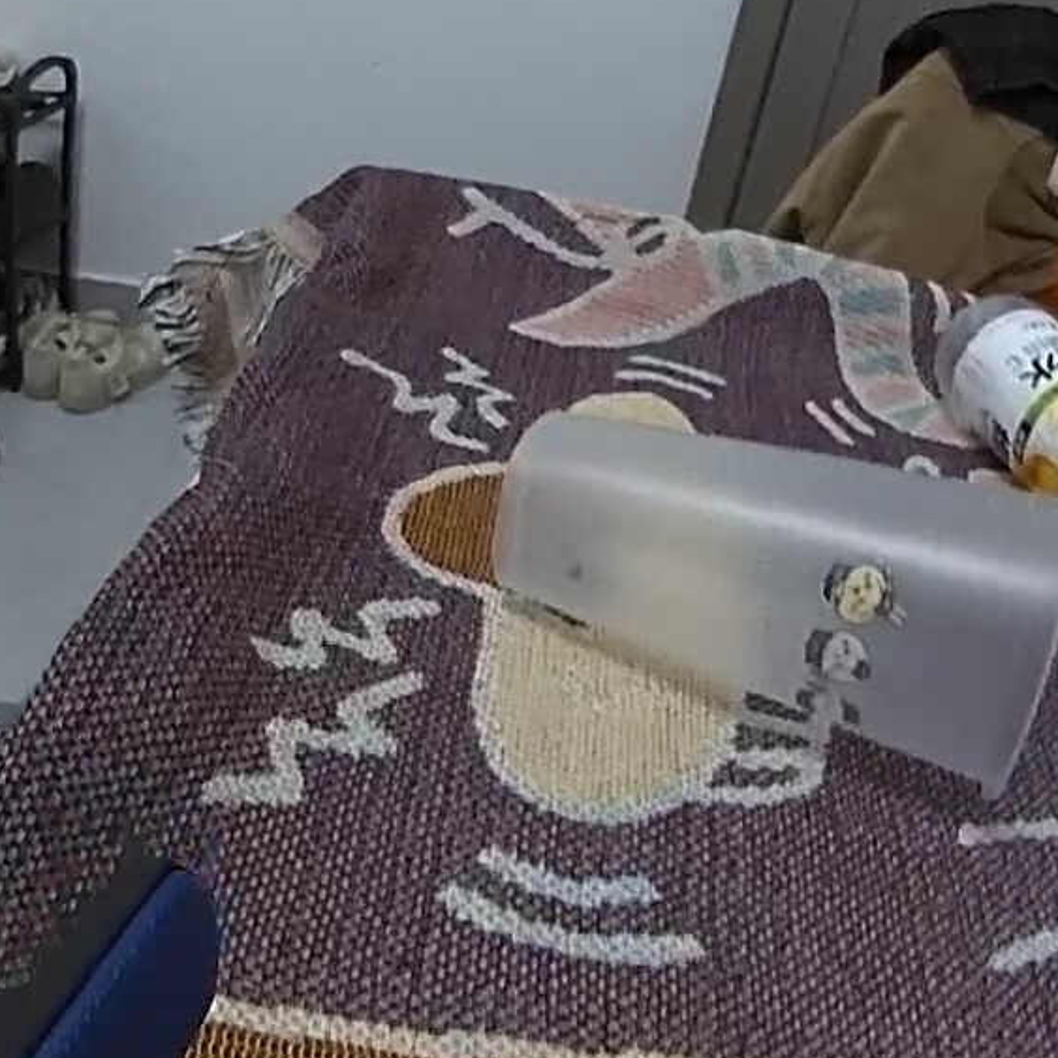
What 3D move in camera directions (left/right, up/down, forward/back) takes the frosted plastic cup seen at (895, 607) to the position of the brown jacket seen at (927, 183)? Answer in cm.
right by 17.6; up by 34.8; forward by 78.2
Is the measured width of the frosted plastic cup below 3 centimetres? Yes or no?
No
